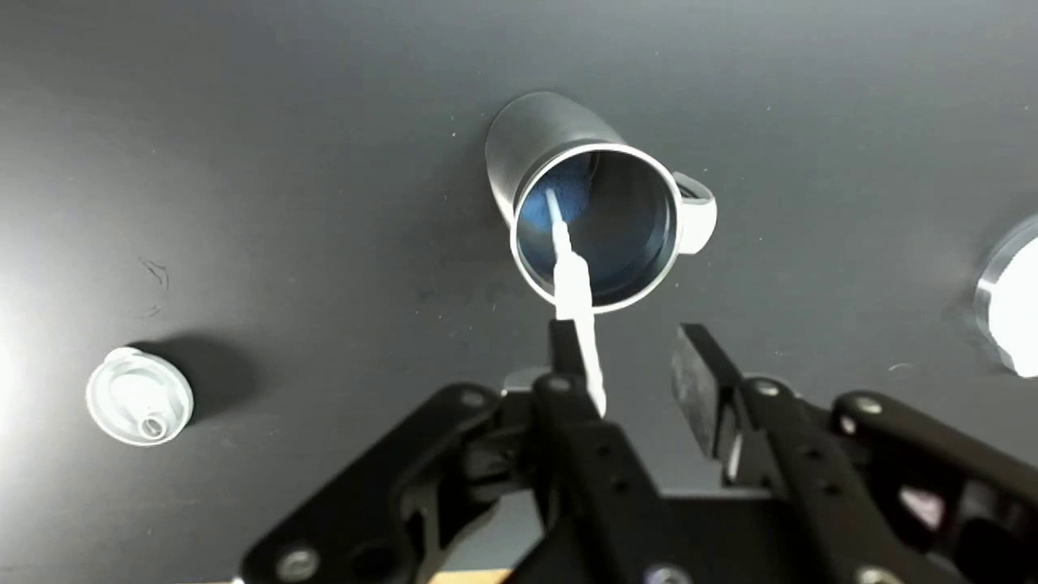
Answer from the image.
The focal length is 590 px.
The small pale round lid at x=139, y=390: how wide?
Options: 0.158 metres | 0.051 metres | 0.090 metres | 0.029 metres
0.090 metres
For this image, determine the depth of the small pale round lid at x=139, y=390.
Options: 0.351 metres | 0.228 metres | 0.539 metres
0.539 metres
